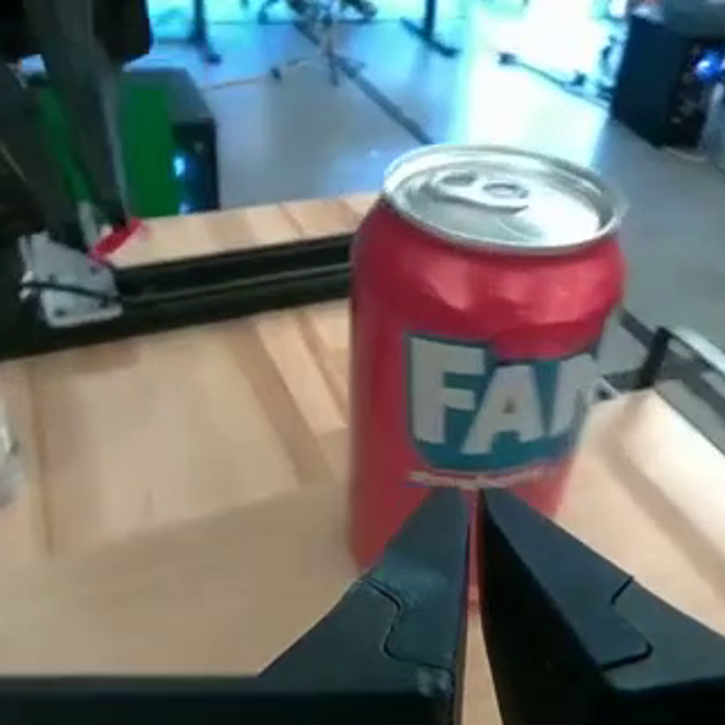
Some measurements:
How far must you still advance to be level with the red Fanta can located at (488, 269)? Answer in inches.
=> Looks like 2.2 in.
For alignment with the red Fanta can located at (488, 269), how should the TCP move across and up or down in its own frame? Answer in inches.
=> Move the gripper 0.2 in to the right and 1.1 in up.
